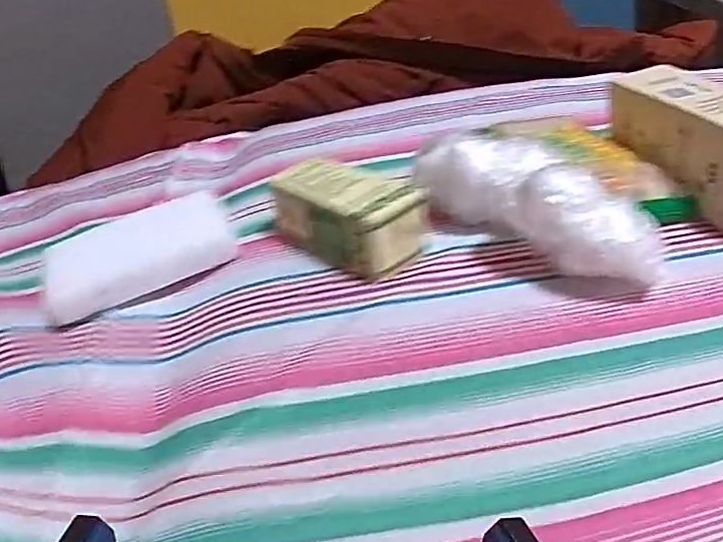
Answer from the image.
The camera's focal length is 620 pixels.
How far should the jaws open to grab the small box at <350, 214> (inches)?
1.8 in
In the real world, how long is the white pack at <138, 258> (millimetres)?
Roughly 97 mm.
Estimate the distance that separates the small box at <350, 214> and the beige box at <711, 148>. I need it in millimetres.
167 mm
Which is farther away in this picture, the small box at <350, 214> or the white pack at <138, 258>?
The white pack.
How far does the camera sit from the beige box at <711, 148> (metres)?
The camera is 0.216 m from the beige box at <711, 148>.
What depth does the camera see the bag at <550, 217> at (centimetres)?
About 21.0 cm.
